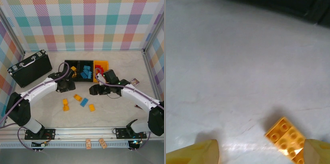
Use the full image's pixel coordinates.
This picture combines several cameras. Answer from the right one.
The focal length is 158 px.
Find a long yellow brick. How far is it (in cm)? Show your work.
Pixel: (288, 140)
Edge pixels: (281, 151), (300, 132)
Apparent span = sqrt((300 - 281)^2 + (151 - 132)^2) = 27 px
True span ≈ 3.1 cm
Depth = focal length * true span / apparent span = 158 * 3.1 / 27 = 18.1 cm
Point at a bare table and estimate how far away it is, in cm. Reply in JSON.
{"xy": [213, 71], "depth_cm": 17.7}
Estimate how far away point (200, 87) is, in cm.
17.6
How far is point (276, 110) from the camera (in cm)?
19.7
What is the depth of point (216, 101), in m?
0.18
